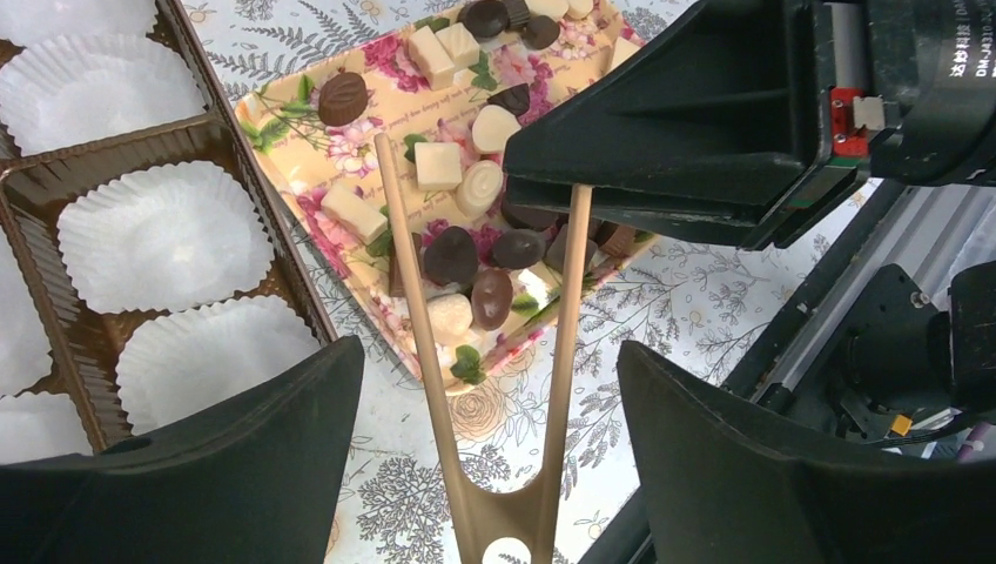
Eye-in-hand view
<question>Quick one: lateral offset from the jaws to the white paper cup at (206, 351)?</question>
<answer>left 14.7 centimeters</answer>
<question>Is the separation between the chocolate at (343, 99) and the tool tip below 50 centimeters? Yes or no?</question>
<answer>yes</answer>
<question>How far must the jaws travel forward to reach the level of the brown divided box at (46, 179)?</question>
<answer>10.1 centimeters</answer>
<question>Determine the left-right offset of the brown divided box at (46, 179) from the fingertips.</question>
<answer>left 20.4 centimeters</answer>
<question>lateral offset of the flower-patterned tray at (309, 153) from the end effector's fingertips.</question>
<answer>left 11.3 centimeters</answer>
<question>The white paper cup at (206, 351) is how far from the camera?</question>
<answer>25.4 centimeters</answer>
